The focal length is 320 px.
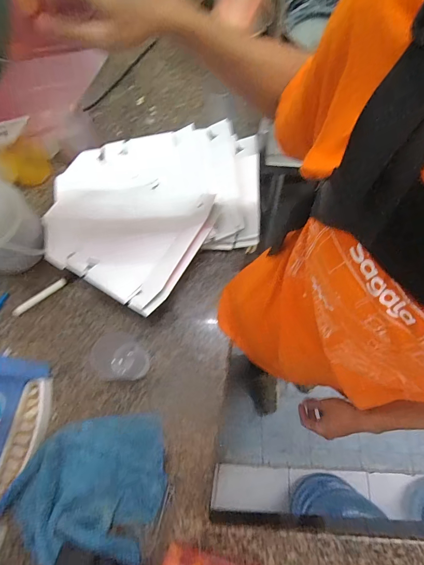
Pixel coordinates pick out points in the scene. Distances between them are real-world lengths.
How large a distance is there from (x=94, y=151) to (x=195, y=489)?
2.476 feet

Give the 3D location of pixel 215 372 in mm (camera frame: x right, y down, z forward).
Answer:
(8, 180, 633)

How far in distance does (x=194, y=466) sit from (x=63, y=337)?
14.69 inches

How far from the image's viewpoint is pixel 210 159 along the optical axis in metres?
0.789

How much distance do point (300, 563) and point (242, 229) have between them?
0.598m

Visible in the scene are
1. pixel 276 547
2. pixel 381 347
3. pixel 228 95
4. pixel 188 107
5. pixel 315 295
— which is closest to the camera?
pixel 381 347

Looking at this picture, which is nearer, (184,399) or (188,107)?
(184,399)

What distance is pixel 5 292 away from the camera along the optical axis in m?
0.706

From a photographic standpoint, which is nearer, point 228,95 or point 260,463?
point 228,95

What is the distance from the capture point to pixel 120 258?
2.219 feet

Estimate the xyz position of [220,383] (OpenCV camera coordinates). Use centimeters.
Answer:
(1.6, 19.9, 62.4)

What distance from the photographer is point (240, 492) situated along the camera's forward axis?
1.212 metres

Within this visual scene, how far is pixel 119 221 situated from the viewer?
714 millimetres

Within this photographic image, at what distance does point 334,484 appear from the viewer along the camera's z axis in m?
1.031

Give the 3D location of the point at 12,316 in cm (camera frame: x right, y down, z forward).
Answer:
(-43.6, 7.4, 69.5)

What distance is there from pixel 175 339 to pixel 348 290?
0.439 metres

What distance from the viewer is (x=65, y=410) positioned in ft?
2.024

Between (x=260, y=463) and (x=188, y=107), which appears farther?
(x=260, y=463)

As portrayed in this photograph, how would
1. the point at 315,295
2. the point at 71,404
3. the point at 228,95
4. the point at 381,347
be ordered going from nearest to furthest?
the point at 381,347 < the point at 315,295 < the point at 71,404 < the point at 228,95

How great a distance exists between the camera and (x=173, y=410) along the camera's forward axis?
60.9cm

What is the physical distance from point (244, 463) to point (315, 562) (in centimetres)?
84.7

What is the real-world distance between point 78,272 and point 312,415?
0.568m

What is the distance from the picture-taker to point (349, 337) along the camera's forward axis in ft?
1.073
